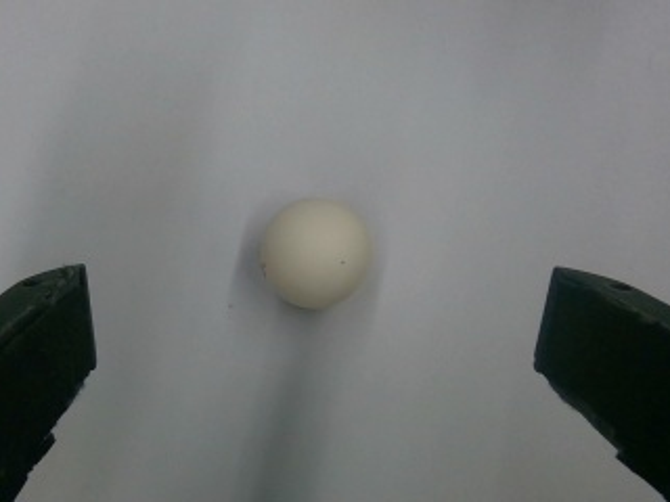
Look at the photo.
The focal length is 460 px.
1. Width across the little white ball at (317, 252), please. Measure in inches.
1.6in
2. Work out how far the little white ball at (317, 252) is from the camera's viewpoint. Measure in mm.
155mm
